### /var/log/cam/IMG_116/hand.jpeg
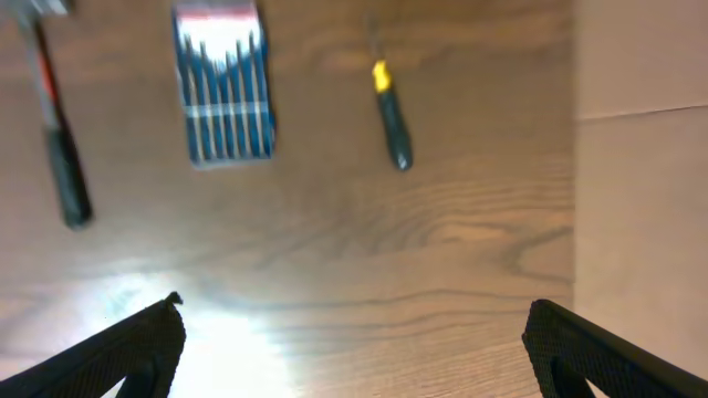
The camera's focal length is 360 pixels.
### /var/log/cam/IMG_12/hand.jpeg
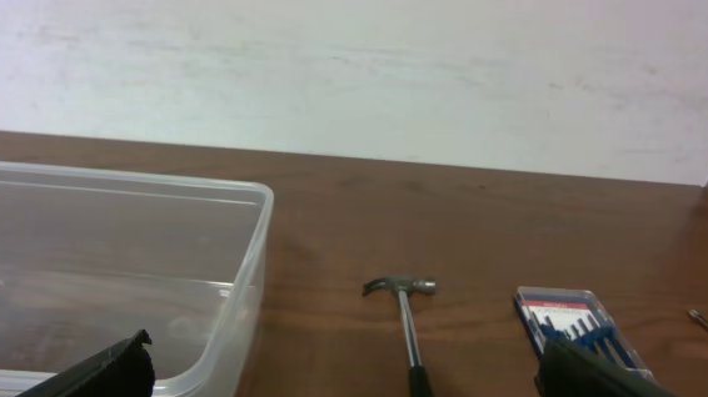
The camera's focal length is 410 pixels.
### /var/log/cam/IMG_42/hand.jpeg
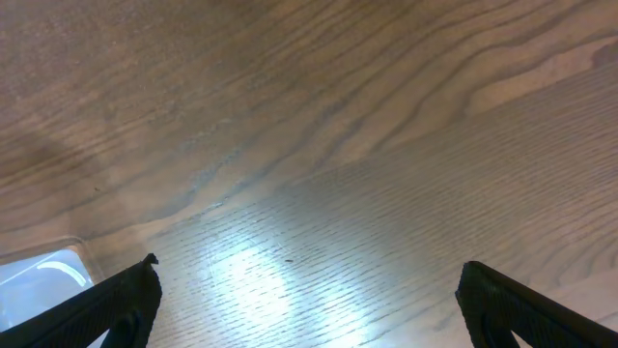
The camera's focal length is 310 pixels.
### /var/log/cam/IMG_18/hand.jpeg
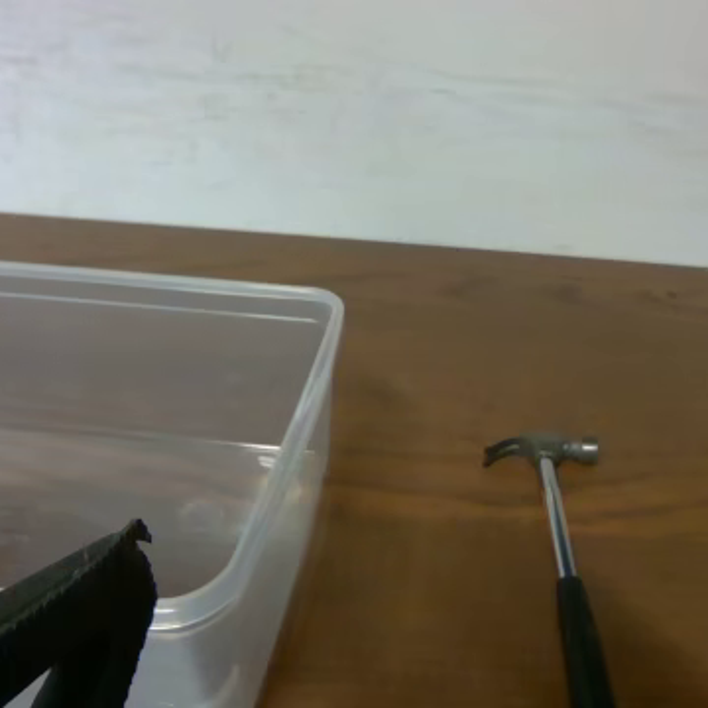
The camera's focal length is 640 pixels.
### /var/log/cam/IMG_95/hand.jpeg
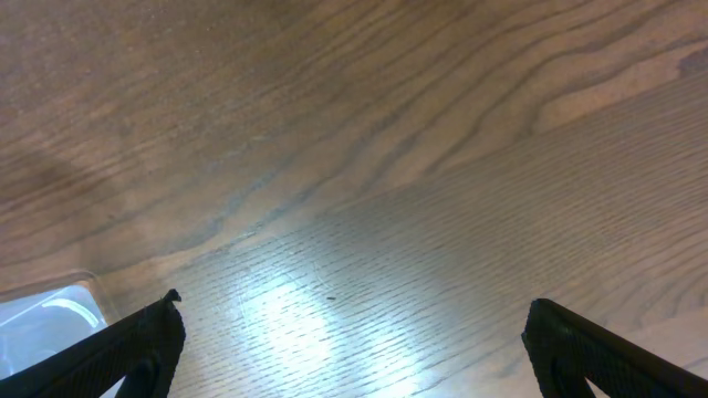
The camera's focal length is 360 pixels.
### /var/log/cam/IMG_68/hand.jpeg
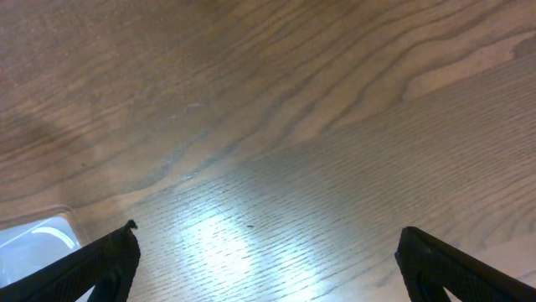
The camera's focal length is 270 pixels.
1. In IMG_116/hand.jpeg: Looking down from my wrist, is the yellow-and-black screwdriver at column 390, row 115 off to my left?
no
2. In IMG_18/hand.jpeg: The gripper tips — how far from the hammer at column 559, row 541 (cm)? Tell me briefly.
23.5 cm, roughly.
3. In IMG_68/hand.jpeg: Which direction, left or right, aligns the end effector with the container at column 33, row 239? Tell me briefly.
Left, judging by the image.
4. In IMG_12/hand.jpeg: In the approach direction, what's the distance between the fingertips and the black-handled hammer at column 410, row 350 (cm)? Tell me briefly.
17.1 cm in the pointing direction.
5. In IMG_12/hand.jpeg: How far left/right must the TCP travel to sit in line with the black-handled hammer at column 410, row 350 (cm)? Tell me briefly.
Around 5.2 cm right.
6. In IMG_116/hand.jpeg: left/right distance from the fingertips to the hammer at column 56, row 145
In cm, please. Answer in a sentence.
It's 23.7 cm left.
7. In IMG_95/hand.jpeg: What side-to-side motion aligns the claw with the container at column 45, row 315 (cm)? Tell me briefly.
Approximately 21.9 cm left.
